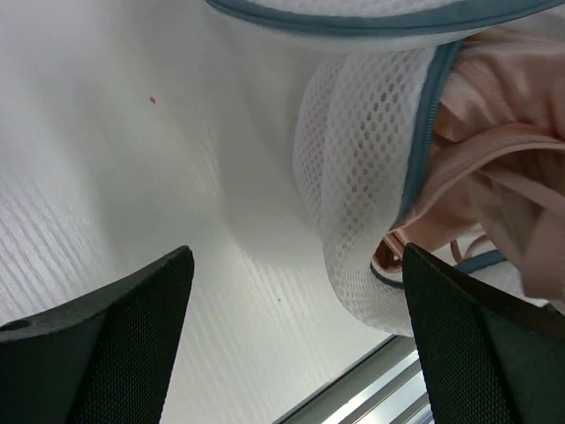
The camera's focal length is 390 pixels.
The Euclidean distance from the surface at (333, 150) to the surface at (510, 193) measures 6.5cm.
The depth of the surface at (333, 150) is 14.4cm.
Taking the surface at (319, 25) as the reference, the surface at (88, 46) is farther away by 6.7cm.
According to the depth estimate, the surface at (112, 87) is 19.5cm from the camera.
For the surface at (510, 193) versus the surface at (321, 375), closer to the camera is the surface at (510, 193).
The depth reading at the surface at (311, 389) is 25.8cm.
